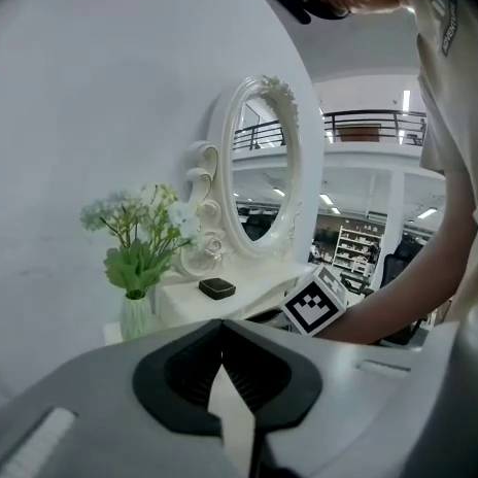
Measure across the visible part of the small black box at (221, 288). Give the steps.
Physical size ≈ 8.2 cm
Endpoints: (199, 288), (235, 288)
Size in pixels = 235 - 199 = 36 px
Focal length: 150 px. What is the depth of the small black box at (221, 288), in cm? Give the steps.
Distance from the camera = focal length · physical size / size in pixels = 150 · 8.2 / 36 = 34.2 cm
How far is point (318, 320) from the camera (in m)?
0.176
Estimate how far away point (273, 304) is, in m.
0.521
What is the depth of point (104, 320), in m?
0.287
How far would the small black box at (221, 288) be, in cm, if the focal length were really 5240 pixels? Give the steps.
Distance from the camera = focal length · physical size / size in pixels = 5240 · 8.2 / 36 = 1193.6 cm
